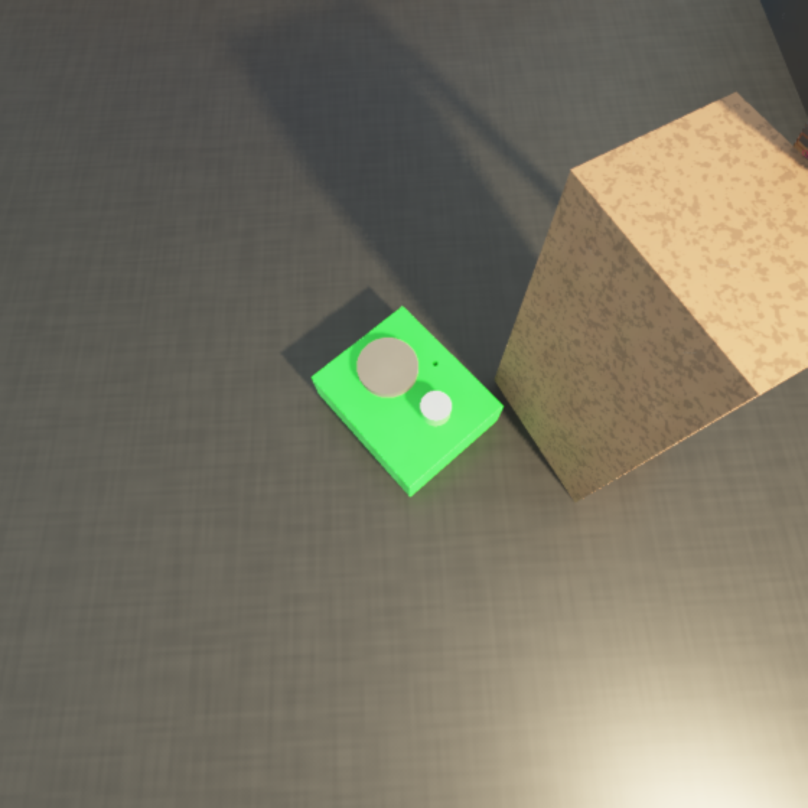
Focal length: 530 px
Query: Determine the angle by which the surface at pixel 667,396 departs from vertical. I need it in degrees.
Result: 0°
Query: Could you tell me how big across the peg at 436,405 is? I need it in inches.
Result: 0.8 inches
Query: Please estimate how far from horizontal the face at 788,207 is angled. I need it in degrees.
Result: 0°
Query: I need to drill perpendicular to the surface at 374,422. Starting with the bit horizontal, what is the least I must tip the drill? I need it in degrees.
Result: 90°
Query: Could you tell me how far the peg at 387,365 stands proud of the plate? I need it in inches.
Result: 0.3 inches
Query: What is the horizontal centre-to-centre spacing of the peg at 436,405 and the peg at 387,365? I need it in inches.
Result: 1.8 inches
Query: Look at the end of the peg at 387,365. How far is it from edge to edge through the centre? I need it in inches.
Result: 1.7 inches
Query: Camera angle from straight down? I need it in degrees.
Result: 20°
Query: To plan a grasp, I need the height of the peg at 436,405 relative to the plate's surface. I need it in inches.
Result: 0.5 inches
